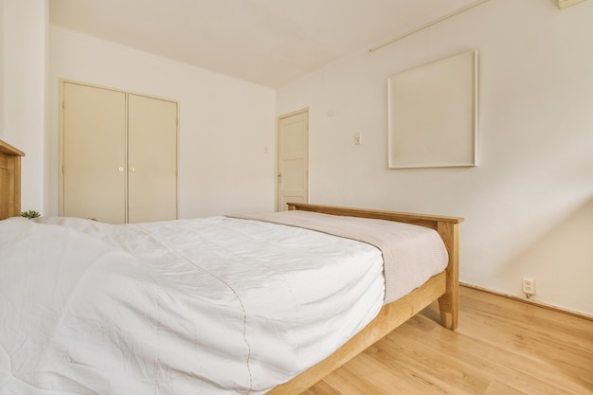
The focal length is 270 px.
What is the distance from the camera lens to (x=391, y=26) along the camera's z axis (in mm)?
2730

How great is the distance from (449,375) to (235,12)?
3131 mm

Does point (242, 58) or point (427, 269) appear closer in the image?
point (427, 269)

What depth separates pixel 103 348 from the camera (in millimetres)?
586

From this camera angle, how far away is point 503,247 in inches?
87.1

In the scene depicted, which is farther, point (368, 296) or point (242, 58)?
point (242, 58)

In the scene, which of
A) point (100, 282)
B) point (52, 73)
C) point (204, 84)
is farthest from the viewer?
point (204, 84)

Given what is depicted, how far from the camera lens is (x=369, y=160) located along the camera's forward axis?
316cm

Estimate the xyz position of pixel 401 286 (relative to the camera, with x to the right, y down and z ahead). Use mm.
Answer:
(487, 414, 1252)

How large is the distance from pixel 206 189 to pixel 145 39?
188cm

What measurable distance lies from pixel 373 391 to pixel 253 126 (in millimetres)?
3808

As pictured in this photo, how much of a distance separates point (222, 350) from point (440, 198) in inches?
97.7

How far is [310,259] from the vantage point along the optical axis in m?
1.08

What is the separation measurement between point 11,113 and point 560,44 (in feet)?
13.2

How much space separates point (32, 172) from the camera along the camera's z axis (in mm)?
2090

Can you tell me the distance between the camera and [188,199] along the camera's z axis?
143 inches

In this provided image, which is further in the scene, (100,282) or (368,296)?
(368,296)

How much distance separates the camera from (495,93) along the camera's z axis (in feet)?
7.32

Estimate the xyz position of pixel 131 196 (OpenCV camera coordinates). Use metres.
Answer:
(-1.97, -0.01, 3.21)

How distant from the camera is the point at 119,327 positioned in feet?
1.99

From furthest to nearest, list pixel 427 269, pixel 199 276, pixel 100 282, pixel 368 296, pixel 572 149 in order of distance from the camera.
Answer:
pixel 572 149
pixel 427 269
pixel 368 296
pixel 199 276
pixel 100 282

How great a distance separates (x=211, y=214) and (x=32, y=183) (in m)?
1.98

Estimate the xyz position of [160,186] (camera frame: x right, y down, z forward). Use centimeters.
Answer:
(-172, -14, 340)
